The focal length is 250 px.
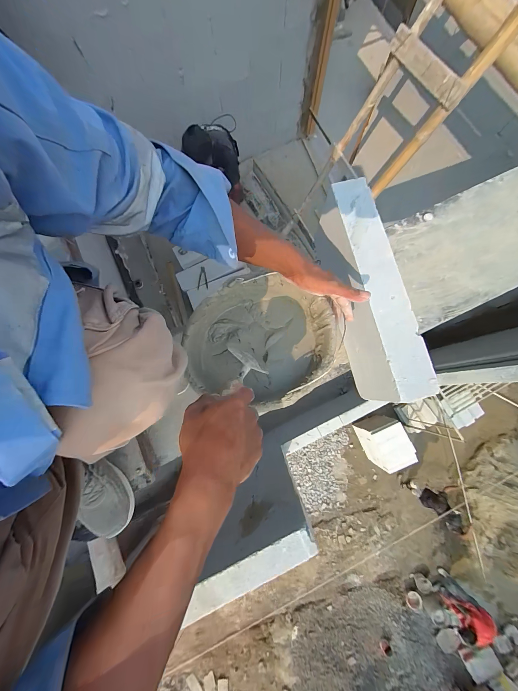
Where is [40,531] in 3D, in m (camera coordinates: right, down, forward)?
(-0.245, 0.209, 0.285)

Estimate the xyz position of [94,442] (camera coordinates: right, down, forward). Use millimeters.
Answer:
(-130, 76, 200)

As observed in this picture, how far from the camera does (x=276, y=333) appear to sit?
54.5cm

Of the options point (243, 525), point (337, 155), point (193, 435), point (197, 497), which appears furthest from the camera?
point (337, 155)

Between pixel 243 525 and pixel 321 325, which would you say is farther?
pixel 243 525

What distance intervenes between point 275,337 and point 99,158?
1.302ft

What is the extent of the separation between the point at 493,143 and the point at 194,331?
75.57 inches

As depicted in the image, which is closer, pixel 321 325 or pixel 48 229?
pixel 48 229

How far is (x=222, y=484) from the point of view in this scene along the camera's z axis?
236mm

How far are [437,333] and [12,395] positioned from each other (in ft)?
8.503

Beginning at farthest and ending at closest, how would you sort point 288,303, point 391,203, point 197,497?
point 391,203 > point 288,303 > point 197,497

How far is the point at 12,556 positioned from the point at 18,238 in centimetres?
28.5

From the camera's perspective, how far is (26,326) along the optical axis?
0.523 feet

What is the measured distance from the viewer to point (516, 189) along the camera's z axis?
27.93 inches

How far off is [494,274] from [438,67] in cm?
88.5

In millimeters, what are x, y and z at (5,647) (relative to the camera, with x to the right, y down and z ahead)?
(-205, 243, 204)

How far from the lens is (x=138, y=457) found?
566 mm

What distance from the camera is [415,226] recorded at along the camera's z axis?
69.9 cm

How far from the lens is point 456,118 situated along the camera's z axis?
130.8cm

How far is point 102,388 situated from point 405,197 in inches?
93.18

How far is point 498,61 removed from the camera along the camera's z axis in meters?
0.853

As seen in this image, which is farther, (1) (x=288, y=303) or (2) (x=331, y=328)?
(1) (x=288, y=303)

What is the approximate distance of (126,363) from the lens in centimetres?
21.0
